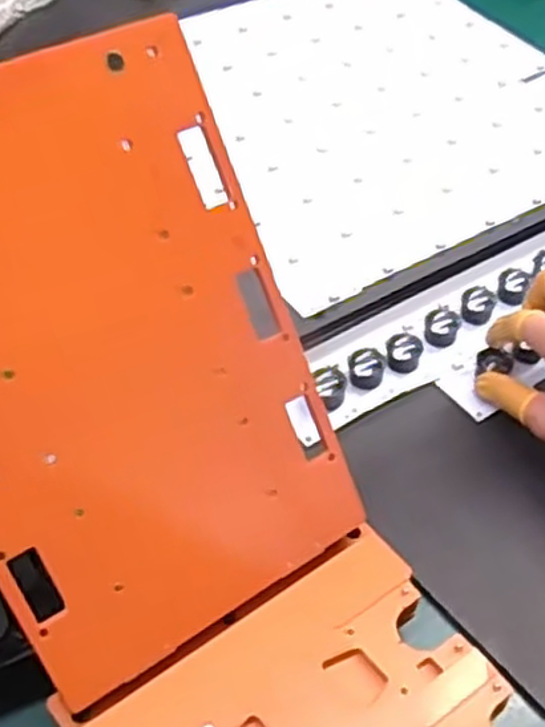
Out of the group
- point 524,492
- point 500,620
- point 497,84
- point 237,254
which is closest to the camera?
point 237,254

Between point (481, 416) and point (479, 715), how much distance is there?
0.200 m

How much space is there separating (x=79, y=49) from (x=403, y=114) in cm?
42.3

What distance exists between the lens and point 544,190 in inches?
25.66

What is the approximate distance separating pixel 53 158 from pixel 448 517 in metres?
0.265

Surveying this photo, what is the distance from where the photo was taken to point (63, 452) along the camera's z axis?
0.339m

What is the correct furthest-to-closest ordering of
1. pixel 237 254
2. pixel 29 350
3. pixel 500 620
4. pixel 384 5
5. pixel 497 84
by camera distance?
pixel 384 5, pixel 497 84, pixel 500 620, pixel 237 254, pixel 29 350

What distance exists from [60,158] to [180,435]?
11.6 centimetres

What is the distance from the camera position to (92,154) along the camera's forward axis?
348mm

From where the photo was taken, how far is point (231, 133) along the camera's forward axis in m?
0.666

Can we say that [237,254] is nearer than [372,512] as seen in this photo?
Yes

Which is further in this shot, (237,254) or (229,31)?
(229,31)

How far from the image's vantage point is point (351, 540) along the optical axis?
417 mm

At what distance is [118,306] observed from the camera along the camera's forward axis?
1.159 ft

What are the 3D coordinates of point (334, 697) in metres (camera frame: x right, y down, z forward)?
(0.027, 0.145, 0.363)

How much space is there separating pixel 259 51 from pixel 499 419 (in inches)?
16.20

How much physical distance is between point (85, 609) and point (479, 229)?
0.403m

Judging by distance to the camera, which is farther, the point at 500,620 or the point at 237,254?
the point at 500,620

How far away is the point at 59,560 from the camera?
34.0cm

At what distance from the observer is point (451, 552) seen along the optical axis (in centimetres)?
44.5

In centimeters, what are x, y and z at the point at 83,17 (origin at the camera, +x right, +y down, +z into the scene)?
(-16.4, -29.8, 81.4)

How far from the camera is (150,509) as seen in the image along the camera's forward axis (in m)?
0.358

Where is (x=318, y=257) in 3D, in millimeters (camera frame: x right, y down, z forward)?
(31, -69, 591)
